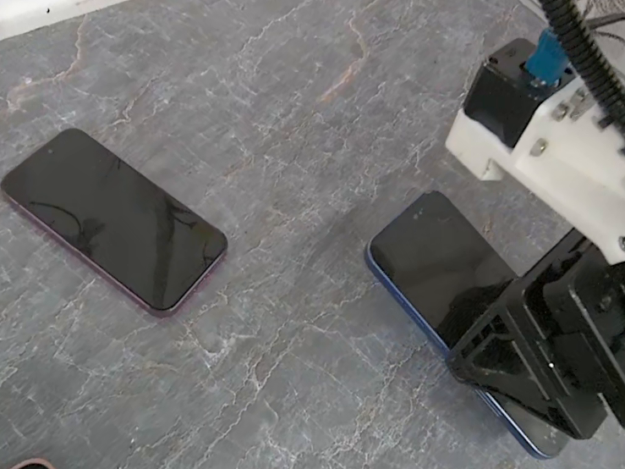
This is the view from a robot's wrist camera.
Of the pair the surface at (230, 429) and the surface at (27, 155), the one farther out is the surface at (27, 155).
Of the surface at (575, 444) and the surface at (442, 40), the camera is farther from the surface at (442, 40).
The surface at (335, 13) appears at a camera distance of 54.5 centimetres.
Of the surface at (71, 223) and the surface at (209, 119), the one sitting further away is the surface at (209, 119).
